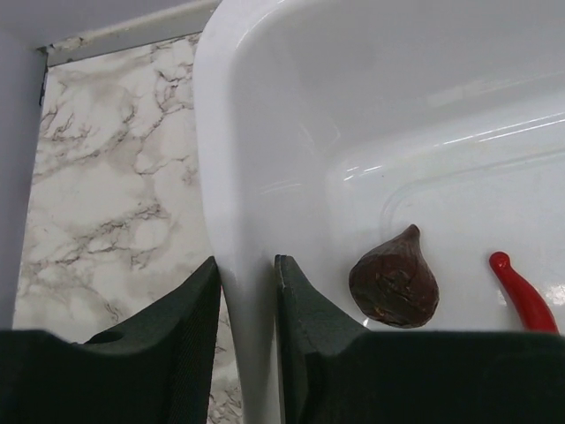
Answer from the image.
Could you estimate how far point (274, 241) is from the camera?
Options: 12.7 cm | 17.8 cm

17.8 cm

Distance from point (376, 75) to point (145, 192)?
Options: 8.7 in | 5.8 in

8.7 in

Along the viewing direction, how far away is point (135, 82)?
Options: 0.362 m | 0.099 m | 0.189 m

0.362 m

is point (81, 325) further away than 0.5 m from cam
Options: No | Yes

No

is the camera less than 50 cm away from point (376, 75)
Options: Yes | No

Yes

